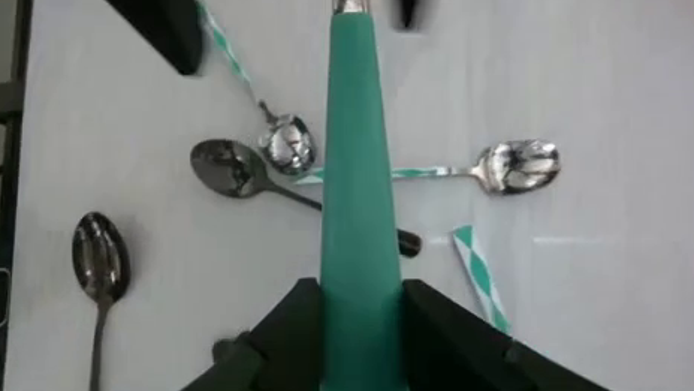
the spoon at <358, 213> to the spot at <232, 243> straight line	25.7 centimeters
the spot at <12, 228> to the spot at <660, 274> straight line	46.1 centimeters
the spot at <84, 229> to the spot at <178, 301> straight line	8.2 centimeters
